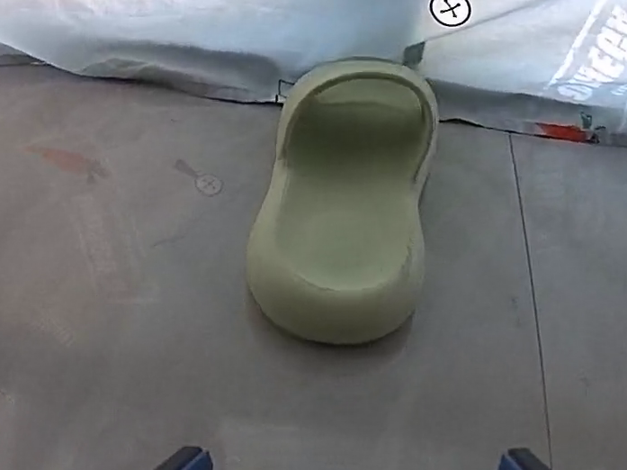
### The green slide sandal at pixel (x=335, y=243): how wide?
8.8 cm

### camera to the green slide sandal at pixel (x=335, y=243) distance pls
36.1 cm

